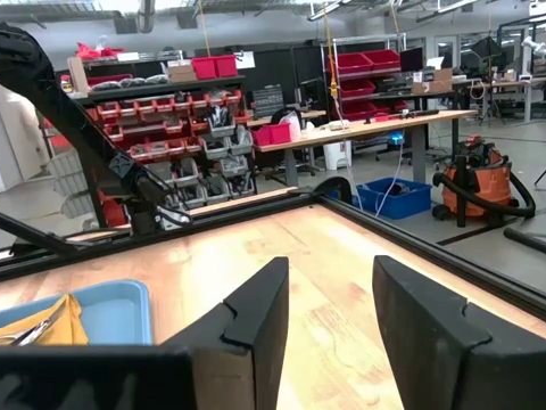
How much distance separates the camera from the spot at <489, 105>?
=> roughly 4.89m
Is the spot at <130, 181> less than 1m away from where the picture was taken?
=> yes
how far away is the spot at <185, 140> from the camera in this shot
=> roughly 2.26m
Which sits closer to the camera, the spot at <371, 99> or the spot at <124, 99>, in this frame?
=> the spot at <124, 99>
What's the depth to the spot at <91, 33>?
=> roughly 4.79m
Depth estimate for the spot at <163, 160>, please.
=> roughly 2.24m
